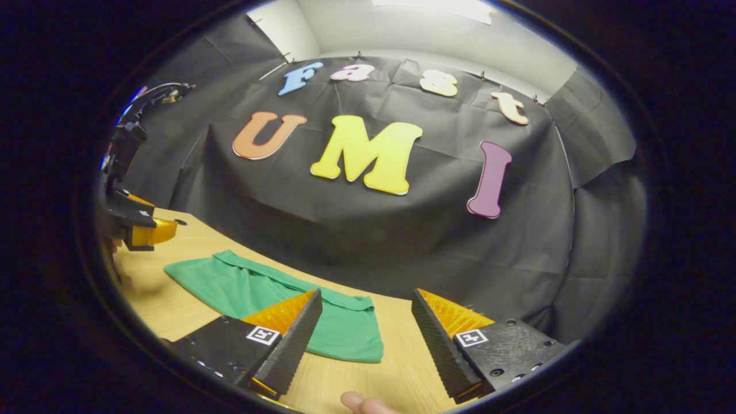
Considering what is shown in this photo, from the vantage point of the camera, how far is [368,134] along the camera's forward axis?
2.042 feet

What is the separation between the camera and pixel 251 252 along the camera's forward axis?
51.3 centimetres

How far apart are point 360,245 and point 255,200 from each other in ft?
1.373

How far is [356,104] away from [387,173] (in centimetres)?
41.3

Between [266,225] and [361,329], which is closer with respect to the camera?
[361,329]

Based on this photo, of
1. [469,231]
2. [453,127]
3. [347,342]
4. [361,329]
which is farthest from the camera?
[453,127]

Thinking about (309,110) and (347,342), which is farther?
(309,110)

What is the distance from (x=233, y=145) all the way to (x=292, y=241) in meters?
0.570

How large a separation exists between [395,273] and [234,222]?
634 millimetres

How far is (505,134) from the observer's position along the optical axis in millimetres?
560

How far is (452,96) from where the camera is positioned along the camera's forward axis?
2.105ft

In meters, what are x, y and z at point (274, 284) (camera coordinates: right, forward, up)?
(-0.213, 0.342, -0.184)

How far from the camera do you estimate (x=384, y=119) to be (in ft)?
2.067

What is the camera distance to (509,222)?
0.512 metres

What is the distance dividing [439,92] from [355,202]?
71.8 cm

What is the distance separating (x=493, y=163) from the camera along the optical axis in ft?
1.772

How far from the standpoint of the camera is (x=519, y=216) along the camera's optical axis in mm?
503

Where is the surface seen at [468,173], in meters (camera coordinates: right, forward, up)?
(0.336, 0.547, 0.149)

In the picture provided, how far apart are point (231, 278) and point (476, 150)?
2.769 feet

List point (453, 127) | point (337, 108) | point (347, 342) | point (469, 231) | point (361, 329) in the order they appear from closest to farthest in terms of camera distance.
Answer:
point (347, 342) → point (361, 329) → point (469, 231) → point (453, 127) → point (337, 108)

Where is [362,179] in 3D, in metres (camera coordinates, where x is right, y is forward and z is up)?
(-0.024, 0.588, 0.119)

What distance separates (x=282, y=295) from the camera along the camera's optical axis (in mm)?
312

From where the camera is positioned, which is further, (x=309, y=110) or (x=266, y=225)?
(x=309, y=110)
